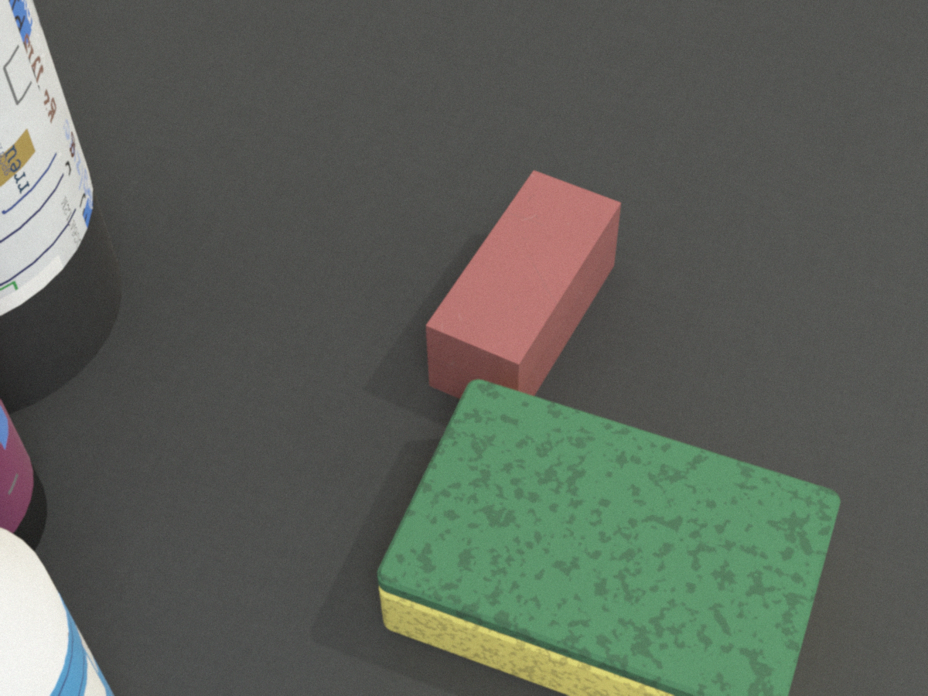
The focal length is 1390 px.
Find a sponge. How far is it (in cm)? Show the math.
Location: (605, 555)
Opposite edges: (410, 501), (806, 625)
Size in pixels = √((806 - 410)² + (625 - 501)²) = 415 px
Actual size ≈ 10.0 cm
Distance = focal length · actual size / size in pixels = 1390 · 10.0 / 415 = 33.5 cm
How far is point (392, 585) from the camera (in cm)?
33.4
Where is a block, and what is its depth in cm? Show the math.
Location: (524, 288)
Opposite edges: (457, 397), (585, 189)
Size in pixels = √((585 - 457)² + (397 - 189)²) = 244 px
Actual size ≈ 7.2 cm
Distance = focal length · actual size / size in pixels = 1390 · 7.2 / 244 = 41.0 cm
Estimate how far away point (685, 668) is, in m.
0.32
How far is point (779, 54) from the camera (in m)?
0.49
